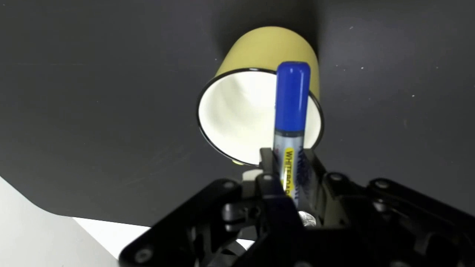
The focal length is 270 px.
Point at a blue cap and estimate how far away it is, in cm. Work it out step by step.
Location: (292, 71)
Edges: (291, 131), (293, 62)
Span in the image = √((293 − 291)² + (131 − 62)²) = 69 px
Real span ≈ 3.6 cm
Depth = focal length × real span / span in the image = 270 × 3.6 / 69 = 14.1 cm
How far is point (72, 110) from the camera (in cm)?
36.7
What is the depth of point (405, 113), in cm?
26.7
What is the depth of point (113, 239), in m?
0.692
